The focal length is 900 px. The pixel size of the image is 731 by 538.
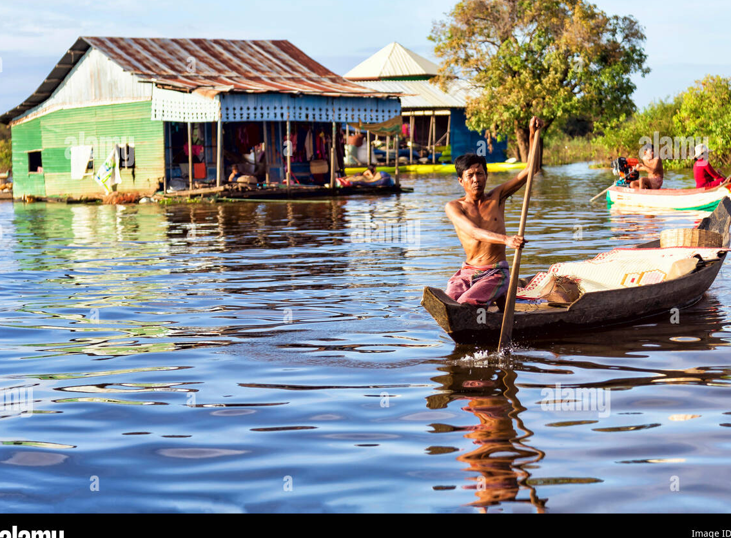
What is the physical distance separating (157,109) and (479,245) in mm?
20993

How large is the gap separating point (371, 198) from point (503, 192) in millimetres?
20606

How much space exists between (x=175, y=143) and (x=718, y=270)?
2215 centimetres

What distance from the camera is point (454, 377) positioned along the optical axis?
664 cm

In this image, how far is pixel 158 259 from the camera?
14389 mm

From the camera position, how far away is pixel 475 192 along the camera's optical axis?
7.78m

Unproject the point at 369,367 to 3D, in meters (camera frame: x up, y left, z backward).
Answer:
(-0.78, -0.03, -7.05)

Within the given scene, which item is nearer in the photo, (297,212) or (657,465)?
(657,465)

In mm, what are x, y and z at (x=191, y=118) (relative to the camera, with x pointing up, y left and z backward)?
(4358, 5038, -26073)

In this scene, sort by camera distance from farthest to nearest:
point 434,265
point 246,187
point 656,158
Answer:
point 246,187 > point 656,158 > point 434,265

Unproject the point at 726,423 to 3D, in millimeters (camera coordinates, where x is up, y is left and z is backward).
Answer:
(-927, -2164, -5323)

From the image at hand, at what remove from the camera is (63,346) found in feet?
26.4

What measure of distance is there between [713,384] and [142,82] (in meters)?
24.5

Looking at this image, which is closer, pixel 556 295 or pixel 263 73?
pixel 556 295

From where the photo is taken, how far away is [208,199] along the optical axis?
27.1m

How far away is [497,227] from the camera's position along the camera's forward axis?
786 cm

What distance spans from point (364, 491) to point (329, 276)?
7.89m

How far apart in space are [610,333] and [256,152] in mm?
22389

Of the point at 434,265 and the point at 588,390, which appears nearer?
the point at 588,390

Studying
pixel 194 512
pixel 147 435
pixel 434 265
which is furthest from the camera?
pixel 434 265

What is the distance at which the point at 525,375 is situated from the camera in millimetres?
6657

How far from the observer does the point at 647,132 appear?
1617 inches

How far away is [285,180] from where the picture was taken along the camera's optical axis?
29437 millimetres
